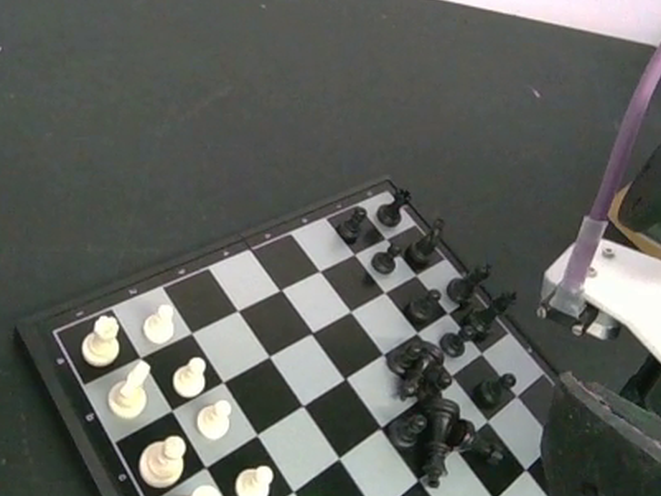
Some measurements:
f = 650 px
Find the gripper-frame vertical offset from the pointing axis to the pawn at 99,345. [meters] down 0.134 meters
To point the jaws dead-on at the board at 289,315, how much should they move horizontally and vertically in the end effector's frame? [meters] right 0.012 meters and down 0.155 meters
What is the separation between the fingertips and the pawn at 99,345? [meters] 0.240 meters
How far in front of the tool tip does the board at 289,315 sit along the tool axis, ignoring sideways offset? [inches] 9.3 inches
